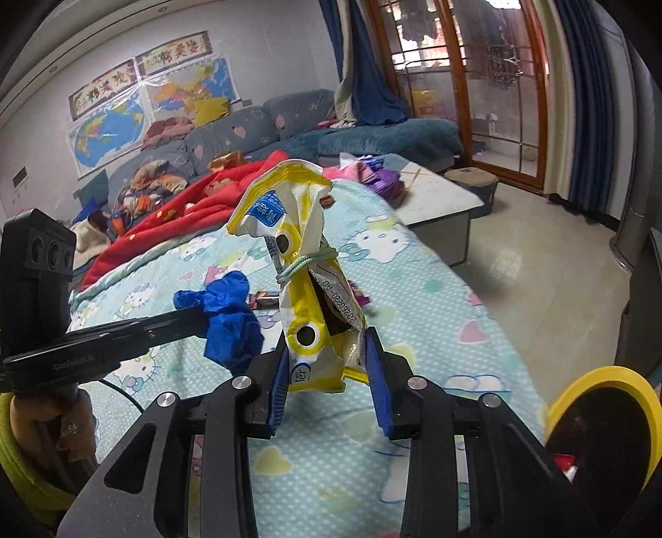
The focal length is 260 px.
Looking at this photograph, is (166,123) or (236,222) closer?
(236,222)

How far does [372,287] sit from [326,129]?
230.4 centimetres

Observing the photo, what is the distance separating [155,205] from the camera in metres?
1.544

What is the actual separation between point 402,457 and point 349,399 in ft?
0.214

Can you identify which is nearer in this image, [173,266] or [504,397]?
[504,397]

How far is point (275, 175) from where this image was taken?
0.357 feet

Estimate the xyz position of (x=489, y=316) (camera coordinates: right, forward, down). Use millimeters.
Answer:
(168, 226, 47)

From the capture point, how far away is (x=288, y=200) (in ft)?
0.354

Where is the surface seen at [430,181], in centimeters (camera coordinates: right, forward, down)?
(36.8, 83.0, -33.0)

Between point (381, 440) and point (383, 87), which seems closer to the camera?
point (381, 440)

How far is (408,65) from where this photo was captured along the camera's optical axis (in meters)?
1.813

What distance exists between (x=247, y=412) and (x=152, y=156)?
8.864 ft

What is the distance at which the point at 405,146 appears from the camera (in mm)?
1469

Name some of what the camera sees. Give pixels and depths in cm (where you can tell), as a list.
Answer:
- snack bag (306,264): 10.5 cm
- yellow-rimmed bin (604,380)
- bed (413,289): 26.1 cm
- dark wrapper (265,297): 28.4 cm
- blue glove (228,322): 13.7 cm

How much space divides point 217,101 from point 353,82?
1487mm

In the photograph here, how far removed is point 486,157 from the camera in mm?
1844

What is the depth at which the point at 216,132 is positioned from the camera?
2.108 m

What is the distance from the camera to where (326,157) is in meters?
1.939
